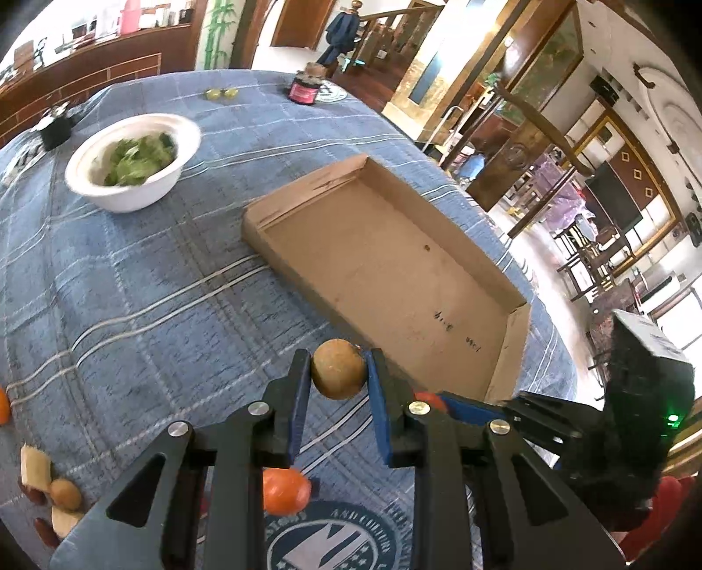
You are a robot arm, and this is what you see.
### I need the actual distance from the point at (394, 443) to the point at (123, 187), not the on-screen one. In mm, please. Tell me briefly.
I'd say 254 millimeters.

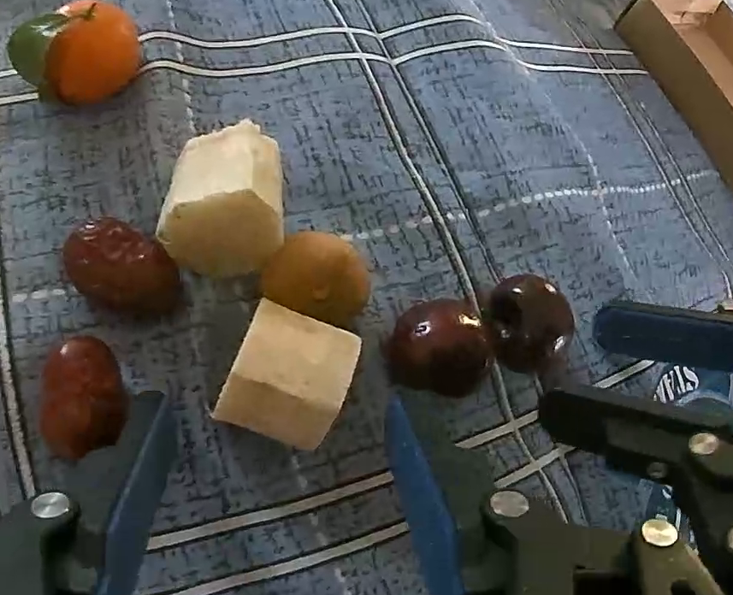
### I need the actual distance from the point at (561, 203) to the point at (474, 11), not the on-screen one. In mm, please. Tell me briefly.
I'd say 107 millimeters.

